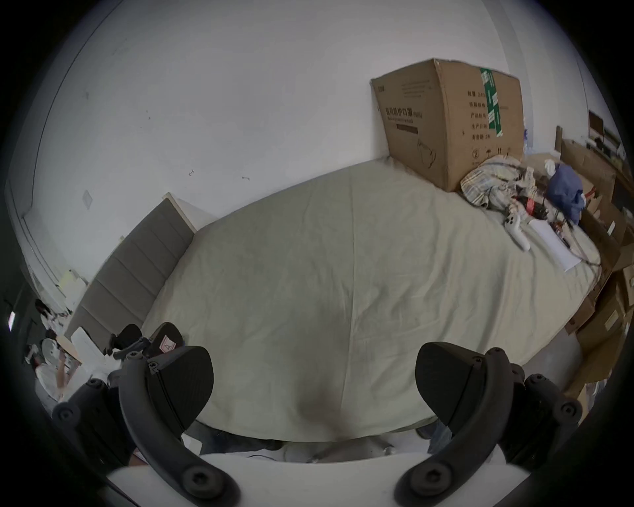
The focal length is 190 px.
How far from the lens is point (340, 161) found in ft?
3.51

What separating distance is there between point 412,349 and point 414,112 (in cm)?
83.6

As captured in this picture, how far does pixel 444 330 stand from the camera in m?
0.29

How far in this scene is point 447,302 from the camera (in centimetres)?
32.7

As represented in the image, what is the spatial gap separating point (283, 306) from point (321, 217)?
38.8cm

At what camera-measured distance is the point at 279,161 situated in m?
1.04

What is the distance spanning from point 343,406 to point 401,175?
900mm

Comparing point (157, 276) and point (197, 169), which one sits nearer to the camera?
point (157, 276)

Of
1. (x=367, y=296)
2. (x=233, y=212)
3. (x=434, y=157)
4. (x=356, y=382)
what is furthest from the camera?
(x=233, y=212)

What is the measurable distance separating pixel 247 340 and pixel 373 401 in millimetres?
326

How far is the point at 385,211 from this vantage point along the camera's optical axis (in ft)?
2.02

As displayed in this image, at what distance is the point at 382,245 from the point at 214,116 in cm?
114.6

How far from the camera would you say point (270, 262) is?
623 millimetres

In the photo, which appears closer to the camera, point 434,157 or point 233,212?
point 434,157

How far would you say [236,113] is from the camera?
0.81 m

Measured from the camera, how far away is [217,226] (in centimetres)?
110.5

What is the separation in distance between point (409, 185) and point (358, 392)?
0.75 metres

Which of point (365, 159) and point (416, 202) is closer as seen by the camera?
point (416, 202)

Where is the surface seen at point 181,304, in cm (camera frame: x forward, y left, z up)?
(62.6, 56.0, -20.8)

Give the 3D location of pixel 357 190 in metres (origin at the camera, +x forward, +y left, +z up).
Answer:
(0.795, -0.179, 0.285)

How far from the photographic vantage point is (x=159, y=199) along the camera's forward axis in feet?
3.50

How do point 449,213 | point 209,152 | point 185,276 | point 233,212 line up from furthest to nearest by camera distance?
point 233,212
point 209,152
point 185,276
point 449,213

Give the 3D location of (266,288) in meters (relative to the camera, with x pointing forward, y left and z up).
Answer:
(0.538, 0.150, -0.103)
